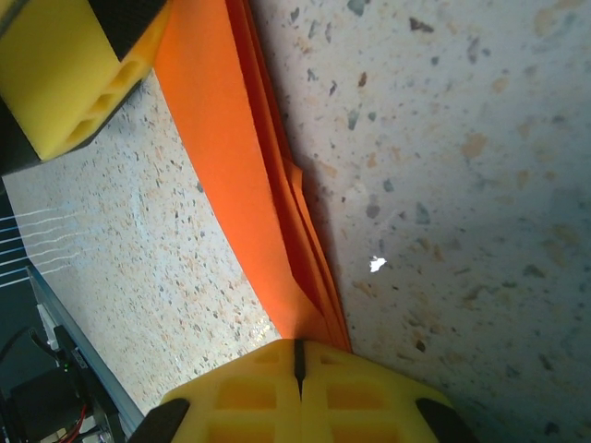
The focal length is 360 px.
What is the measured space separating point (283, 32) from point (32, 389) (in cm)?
45.7

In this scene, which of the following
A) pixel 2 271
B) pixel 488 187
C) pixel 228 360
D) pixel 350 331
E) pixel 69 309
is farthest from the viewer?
pixel 2 271

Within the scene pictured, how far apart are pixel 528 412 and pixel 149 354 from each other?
0.647 feet

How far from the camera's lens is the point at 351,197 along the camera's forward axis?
0.231 feet

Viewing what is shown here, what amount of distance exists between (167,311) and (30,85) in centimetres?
10.5

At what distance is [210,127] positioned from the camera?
0.308 ft

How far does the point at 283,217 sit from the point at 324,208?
0.039ft

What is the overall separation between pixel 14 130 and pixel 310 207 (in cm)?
8.7

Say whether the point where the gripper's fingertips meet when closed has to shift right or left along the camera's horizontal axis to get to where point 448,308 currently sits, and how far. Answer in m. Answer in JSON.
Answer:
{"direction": "right", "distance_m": 0.025}

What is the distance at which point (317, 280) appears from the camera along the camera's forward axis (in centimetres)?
8.2

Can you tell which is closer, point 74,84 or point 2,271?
point 74,84

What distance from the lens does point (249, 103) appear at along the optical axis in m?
0.080

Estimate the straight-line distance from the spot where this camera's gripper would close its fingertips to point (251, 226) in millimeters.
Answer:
37

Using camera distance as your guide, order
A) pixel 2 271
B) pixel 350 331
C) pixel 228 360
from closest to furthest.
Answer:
pixel 350 331
pixel 228 360
pixel 2 271

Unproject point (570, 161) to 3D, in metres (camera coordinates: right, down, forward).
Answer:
(0.034, -0.008, 0.044)

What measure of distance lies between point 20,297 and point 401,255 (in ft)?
2.500

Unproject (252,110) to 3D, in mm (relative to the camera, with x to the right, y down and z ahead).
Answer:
(-10, -26, 80)

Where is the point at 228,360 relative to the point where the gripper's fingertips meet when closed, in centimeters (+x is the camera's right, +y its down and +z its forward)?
(-2.6, 1.4, 3.8)

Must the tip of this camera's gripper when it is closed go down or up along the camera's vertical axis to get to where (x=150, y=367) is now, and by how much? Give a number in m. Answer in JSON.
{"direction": "down", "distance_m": 0.050}

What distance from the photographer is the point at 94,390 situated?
36.6 cm

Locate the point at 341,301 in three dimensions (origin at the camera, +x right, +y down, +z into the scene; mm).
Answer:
(10, 17, 80)

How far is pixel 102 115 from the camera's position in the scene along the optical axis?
0.110 meters

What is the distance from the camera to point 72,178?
0.733 ft

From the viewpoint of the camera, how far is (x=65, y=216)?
0.890ft

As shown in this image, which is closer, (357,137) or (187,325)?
(357,137)

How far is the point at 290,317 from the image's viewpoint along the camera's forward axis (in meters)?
0.093

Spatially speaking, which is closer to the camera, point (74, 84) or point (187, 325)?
point (74, 84)
